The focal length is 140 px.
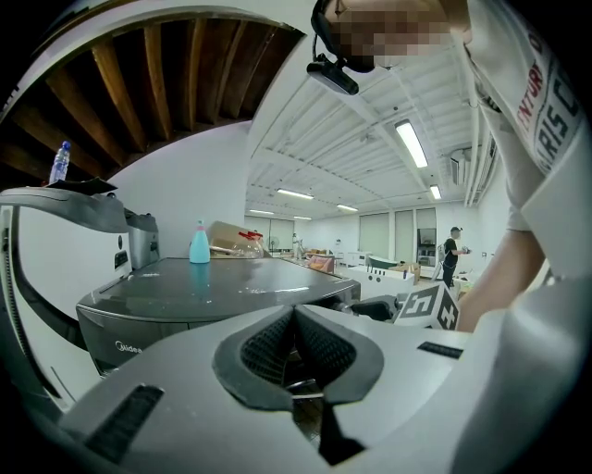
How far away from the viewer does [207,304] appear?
7.42 inches

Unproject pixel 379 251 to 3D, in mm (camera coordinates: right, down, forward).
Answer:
(3058, 489, 4457)

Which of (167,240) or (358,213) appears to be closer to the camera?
(167,240)

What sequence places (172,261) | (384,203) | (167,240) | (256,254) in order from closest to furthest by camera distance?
(172,261) < (256,254) < (167,240) < (384,203)

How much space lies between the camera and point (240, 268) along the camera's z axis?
0.46 meters

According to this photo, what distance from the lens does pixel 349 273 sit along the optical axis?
345.0 cm

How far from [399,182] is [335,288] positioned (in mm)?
4113

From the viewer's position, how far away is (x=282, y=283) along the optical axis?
1.083ft

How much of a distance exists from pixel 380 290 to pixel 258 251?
2883 mm

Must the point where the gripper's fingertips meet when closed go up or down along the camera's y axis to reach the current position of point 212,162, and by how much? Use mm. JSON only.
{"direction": "up", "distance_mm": 923}

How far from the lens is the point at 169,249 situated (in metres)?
1.17

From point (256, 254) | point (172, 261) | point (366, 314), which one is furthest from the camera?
point (256, 254)

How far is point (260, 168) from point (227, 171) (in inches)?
66.13

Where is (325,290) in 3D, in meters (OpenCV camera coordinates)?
(0.071, 0.116, 0.292)

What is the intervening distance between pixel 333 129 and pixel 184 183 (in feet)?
6.89

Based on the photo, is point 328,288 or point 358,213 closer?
point 328,288

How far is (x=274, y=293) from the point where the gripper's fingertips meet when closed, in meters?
0.17

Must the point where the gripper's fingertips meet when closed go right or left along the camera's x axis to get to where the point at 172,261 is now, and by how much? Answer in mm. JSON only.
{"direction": "left", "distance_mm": 494}

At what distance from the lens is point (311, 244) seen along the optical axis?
5.50 m

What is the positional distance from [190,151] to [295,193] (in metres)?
2.89

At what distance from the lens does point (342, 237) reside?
4997 millimetres

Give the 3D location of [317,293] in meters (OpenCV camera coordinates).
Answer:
(0.051, 0.115, 0.275)

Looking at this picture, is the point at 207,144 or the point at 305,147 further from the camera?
the point at 305,147

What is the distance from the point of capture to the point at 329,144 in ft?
6.91

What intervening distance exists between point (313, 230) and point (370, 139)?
13.857 ft

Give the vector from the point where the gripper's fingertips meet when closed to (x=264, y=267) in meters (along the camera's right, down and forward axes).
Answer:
(-0.117, 0.059, 0.408)

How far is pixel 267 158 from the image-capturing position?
2.42m
